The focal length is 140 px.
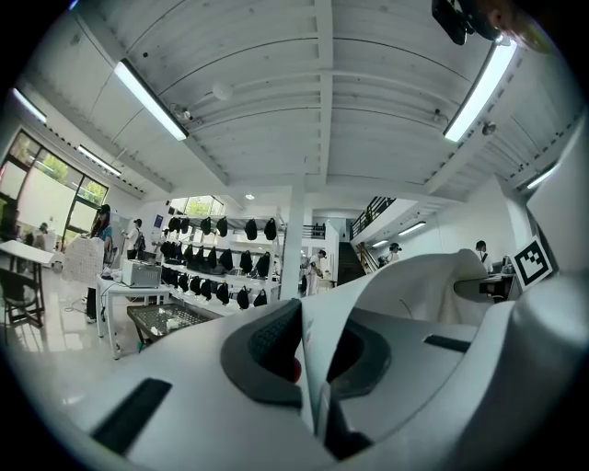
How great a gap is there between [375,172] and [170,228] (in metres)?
3.519

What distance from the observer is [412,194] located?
2.035m

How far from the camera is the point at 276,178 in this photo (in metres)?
2.381

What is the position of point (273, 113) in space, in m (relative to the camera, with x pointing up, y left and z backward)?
(1.362, 0.255, -1.283)

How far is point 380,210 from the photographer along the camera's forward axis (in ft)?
14.955

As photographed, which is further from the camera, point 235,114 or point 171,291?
point 171,291

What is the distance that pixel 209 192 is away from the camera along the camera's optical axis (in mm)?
2657

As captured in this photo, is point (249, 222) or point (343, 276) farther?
point (343, 276)

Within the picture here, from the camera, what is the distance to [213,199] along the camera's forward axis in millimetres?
6682

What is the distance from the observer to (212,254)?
1611mm

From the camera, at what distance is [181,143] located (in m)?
1.396

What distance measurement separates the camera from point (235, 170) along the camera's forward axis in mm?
2334

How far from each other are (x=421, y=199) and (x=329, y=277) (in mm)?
2966

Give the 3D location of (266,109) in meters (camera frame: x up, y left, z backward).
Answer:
(1.382, 0.331, -1.223)

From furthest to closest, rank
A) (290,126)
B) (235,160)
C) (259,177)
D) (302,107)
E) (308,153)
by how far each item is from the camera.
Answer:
(259,177) > (235,160) > (308,153) > (290,126) > (302,107)

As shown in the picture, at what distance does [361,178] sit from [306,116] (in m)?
1.416

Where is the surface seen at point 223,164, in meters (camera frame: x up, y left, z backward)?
(1.229, 1.298, -2.161)

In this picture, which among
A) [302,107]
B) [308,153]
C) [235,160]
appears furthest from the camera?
[235,160]

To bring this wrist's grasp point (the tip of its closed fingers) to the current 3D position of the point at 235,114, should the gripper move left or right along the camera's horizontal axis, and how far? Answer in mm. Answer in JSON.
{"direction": "left", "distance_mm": 730}

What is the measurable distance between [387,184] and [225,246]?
2764 millimetres

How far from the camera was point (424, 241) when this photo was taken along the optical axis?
346.2 cm

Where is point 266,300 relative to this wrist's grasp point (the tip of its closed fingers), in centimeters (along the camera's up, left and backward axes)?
(-67.1, 32.9, -128.6)

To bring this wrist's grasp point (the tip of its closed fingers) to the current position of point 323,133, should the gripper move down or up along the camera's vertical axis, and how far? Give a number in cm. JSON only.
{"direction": "up", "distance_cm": 117.5}

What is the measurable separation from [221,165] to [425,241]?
5.715m

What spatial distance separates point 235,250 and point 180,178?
8.155 ft

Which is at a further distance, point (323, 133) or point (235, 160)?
point (235, 160)

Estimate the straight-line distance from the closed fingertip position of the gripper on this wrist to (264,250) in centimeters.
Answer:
152.4
